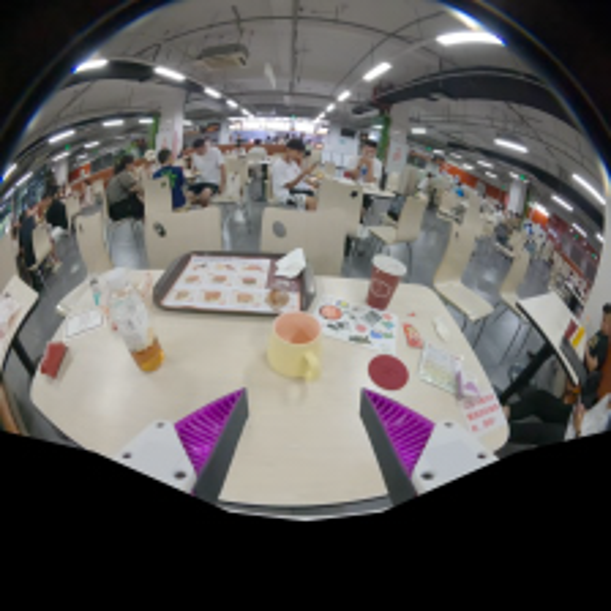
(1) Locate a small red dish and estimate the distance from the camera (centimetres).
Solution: (x=388, y=372), 44.9 cm
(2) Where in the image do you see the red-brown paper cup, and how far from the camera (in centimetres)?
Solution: (x=385, y=282), 55.7 cm
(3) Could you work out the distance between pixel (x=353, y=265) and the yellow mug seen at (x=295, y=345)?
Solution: 219.0 cm
